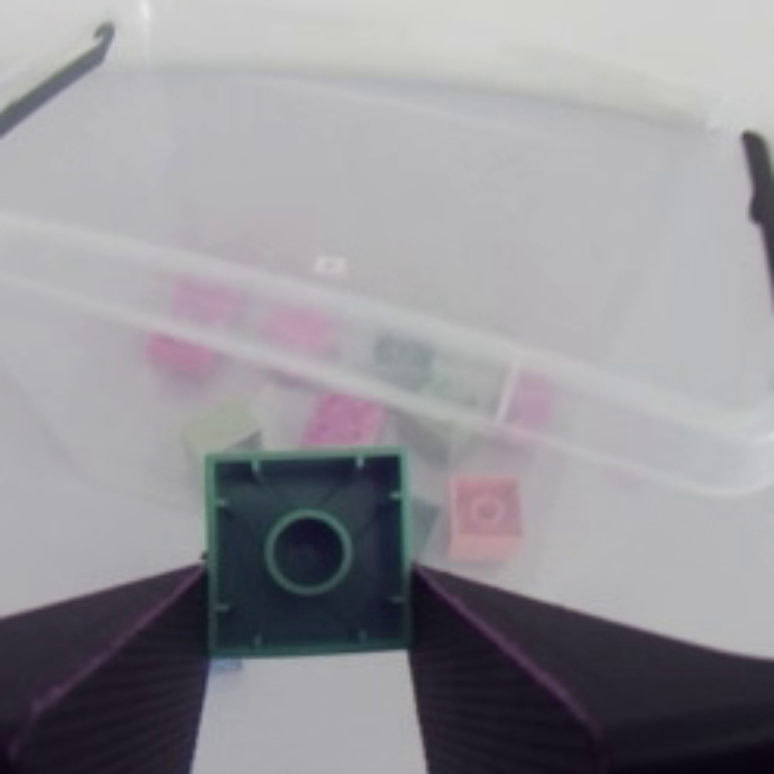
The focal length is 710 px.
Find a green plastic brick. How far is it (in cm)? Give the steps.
Position in the image: (303, 508)
Edge pixels: (306, 450), (311, 652)
Span in the image = √((311 - 306)² + (652 - 450)²) = 202 px
Actual span ≈ 3.0 cm
Distance = focal length · actual span / span in the image = 710 · 3.0 / 202 = 10.5 cm
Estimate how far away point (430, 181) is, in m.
0.305
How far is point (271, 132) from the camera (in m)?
0.317
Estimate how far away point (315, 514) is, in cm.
10.0
